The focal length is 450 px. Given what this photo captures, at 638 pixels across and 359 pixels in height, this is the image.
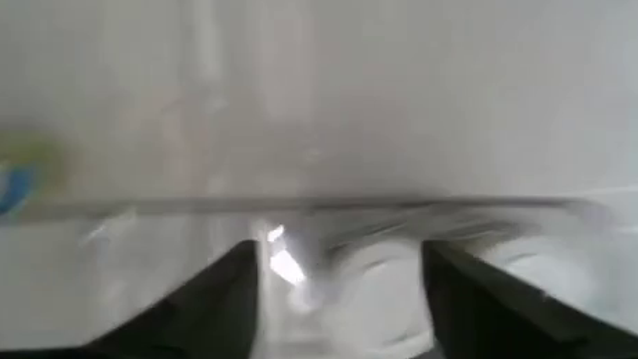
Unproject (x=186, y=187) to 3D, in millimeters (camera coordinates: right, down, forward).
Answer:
(-78, 5, 260)

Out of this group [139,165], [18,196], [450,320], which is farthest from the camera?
[139,165]

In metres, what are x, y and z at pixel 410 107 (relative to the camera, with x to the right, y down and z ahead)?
(0.053, -0.042, 0.266)

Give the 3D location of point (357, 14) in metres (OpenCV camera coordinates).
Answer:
(0.022, -0.094, 0.258)

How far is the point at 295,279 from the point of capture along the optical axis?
0.270 meters

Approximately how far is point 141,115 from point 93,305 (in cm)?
11.7

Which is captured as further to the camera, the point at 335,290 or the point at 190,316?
the point at 335,290

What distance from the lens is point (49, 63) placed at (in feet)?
0.812

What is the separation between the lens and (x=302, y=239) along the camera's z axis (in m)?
0.268

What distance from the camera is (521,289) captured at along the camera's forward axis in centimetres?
7.9

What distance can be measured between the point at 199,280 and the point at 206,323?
0.017 m

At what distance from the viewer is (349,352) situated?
277mm

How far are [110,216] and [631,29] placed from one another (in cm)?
32.9

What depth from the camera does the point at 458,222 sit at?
27.5 cm

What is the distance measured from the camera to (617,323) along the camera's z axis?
0.290m

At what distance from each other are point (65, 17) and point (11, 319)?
0.590ft

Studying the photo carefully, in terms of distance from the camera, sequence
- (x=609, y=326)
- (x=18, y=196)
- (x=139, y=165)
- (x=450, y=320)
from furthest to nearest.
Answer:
1. (x=139, y=165)
2. (x=18, y=196)
3. (x=450, y=320)
4. (x=609, y=326)

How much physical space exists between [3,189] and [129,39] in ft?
0.355

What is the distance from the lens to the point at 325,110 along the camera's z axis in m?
0.262

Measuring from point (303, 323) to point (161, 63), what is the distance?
175 millimetres

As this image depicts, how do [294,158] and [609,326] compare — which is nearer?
[609,326]

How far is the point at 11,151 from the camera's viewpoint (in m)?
0.251
